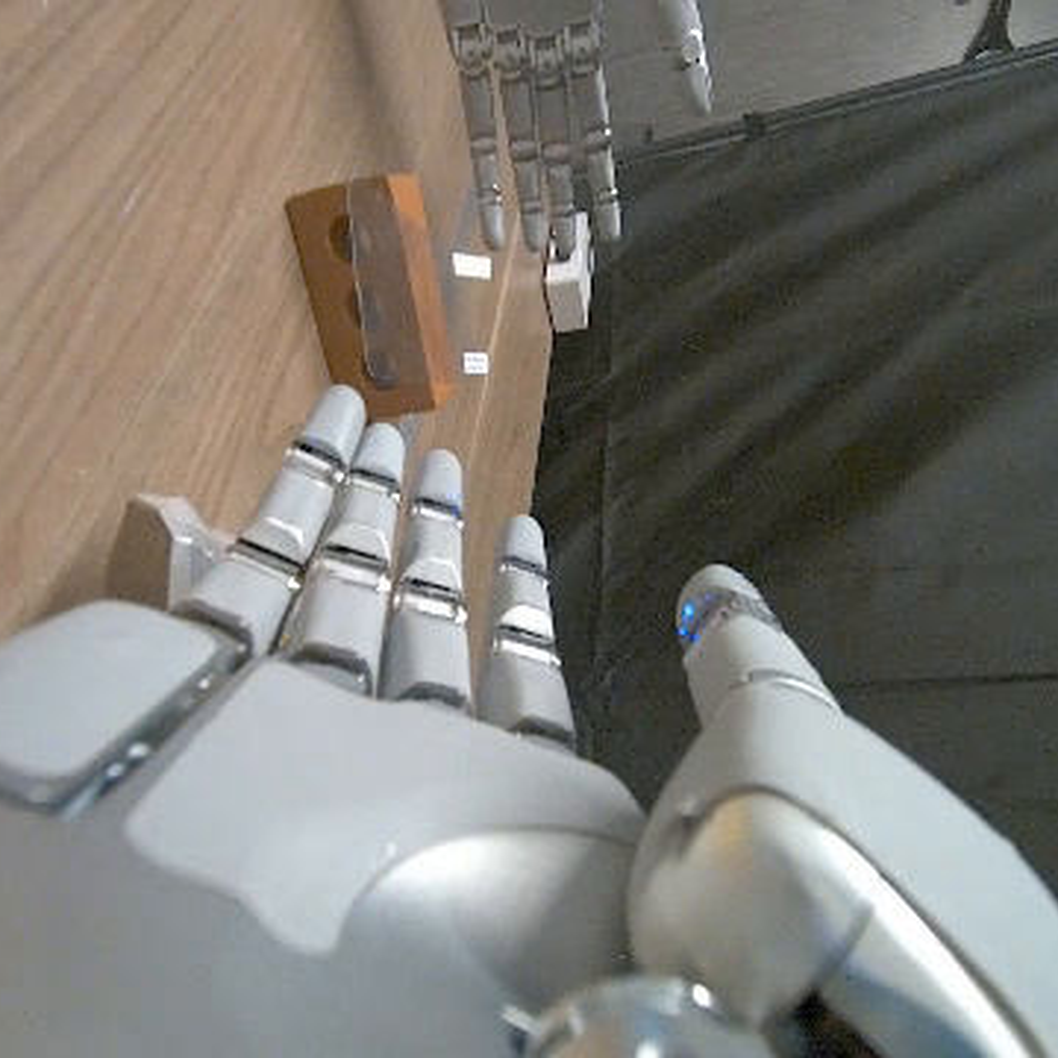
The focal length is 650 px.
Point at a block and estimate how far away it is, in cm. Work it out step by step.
Location: (371, 289)
Opposite edges: (313, 314), (439, 284)
Size in pixels = √((439 − 313)² + (314 − 284)²) = 130 px
Actual size ≈ 6.3 cm
Distance from the camera = focal length × actual size ÷ size in pixels = 650 × 6.3 ÷ 130 = 31.5 cm
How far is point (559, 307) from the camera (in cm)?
85.0
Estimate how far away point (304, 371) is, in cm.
31.4
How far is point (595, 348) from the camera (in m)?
0.847
